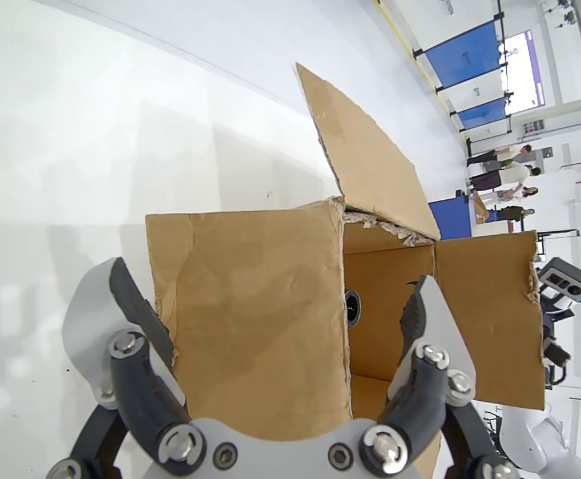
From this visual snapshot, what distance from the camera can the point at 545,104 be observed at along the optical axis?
17.440 ft

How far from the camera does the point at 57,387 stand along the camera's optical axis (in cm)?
16.7

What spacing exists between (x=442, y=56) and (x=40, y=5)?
16.870 feet

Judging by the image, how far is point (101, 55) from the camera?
0.23 m

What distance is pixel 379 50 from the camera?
2921mm

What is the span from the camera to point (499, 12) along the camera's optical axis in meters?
3.26

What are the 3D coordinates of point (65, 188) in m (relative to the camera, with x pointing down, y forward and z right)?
(-0.038, 0.193, -0.164)

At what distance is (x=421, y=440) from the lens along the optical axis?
0.06 meters

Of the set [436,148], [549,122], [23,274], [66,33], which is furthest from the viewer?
[549,122]

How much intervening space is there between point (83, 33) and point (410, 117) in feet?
12.87

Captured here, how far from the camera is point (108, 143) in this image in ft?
0.73

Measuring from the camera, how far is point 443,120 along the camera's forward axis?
207.30 inches

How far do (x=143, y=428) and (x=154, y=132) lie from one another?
260 millimetres

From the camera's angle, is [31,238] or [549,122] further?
[549,122]

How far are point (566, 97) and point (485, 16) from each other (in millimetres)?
3349

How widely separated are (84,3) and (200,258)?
3.915ft

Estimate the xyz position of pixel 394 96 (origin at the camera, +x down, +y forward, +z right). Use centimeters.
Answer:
(-155.4, 311.5, 112.9)

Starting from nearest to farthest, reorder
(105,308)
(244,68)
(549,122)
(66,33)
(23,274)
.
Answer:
1. (105,308)
2. (23,274)
3. (66,33)
4. (244,68)
5. (549,122)

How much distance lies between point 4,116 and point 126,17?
3.635ft

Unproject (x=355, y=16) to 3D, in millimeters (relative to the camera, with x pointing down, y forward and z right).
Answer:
(-2000, 2562, 584)

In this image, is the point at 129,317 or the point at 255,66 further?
the point at 255,66

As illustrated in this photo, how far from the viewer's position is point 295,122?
44.3 cm
